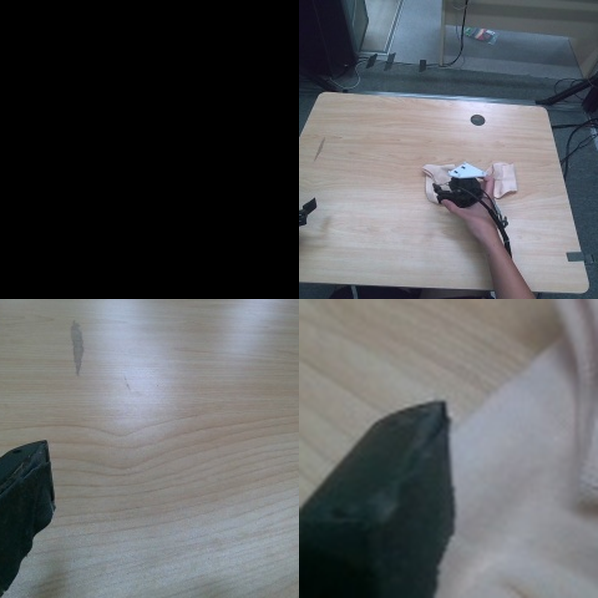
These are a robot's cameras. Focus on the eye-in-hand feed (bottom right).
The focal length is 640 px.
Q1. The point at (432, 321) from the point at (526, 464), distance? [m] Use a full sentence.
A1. The real-world distance between the point at (432, 321) and the point at (526, 464) is approximately 0.053 meters.

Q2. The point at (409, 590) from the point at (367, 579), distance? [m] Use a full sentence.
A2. The real-world distance between the point at (409, 590) and the point at (367, 579) is approximately 0.010 meters.

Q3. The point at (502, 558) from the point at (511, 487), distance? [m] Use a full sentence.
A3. The real-world distance between the point at (502, 558) and the point at (511, 487) is approximately 0.017 meters.

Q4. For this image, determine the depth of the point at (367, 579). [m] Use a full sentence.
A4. Seen from the camera, the point at (367, 579) lies at a depth of 0.070 meters.

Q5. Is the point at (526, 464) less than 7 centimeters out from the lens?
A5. No

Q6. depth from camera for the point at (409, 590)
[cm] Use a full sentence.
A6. The range from the camera to the point at (409, 590) is 7.8 centimeters.

